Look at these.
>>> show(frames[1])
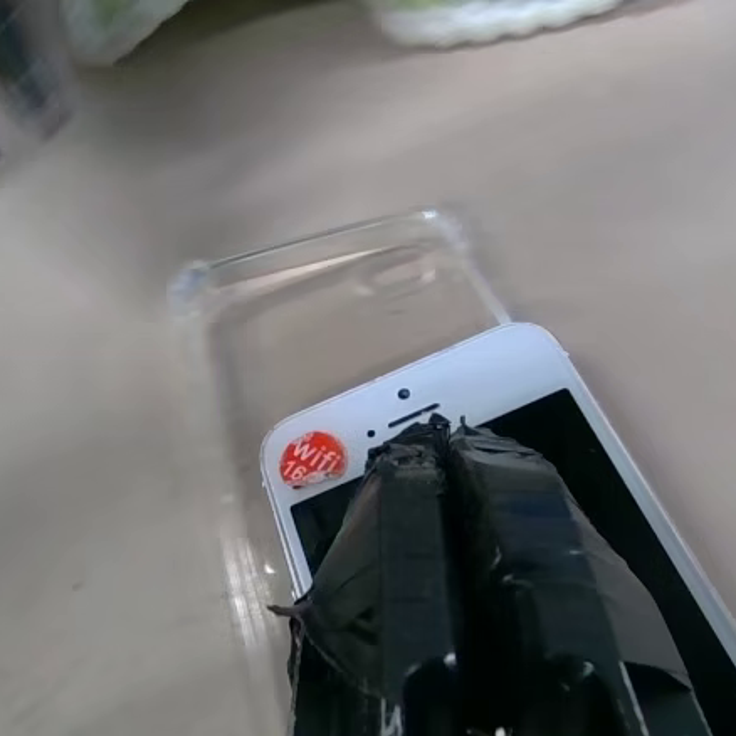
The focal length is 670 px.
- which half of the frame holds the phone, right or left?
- Right
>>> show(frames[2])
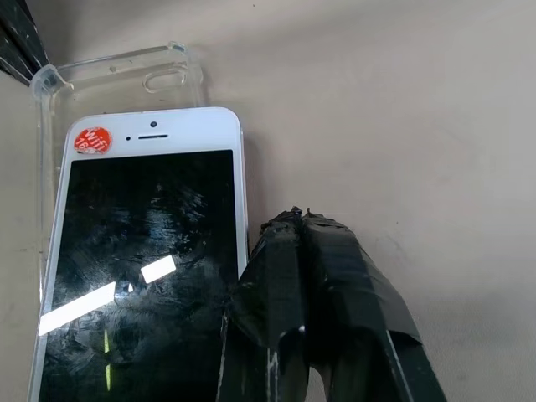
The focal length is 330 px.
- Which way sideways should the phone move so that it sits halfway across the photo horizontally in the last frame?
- Right
